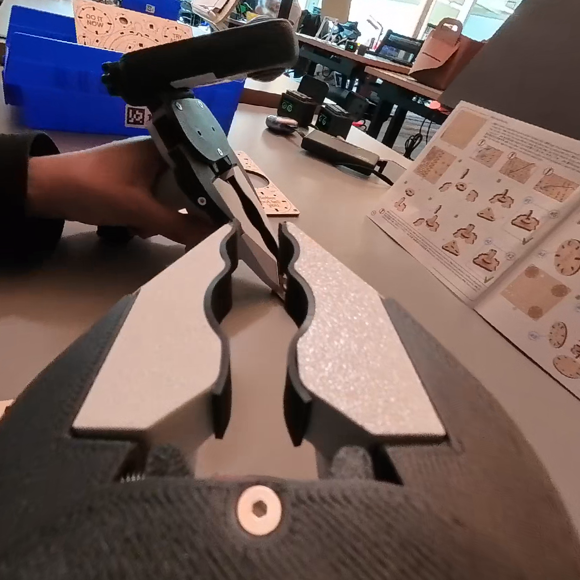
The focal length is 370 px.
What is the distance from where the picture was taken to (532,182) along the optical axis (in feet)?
1.176

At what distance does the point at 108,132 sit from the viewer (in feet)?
1.464

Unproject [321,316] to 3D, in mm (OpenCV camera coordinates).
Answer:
(7, 6, 90)

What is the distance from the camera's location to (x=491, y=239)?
1.231ft

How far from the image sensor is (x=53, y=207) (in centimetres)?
23.0

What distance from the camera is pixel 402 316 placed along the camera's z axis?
92 millimetres

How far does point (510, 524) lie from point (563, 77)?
463mm

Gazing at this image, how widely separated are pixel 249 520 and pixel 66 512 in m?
0.025

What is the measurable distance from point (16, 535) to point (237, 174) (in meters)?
0.257

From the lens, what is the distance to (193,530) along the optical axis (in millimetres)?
50

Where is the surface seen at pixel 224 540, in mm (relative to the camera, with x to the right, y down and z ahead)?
(-9, 32, 50)

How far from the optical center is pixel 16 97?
369mm

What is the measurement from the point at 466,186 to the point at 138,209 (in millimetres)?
341

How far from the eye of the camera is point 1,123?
0.391 m

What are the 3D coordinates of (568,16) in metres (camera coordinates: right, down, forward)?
(0.286, -0.287, 0.379)

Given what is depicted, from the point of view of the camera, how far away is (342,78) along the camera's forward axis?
3.114 meters
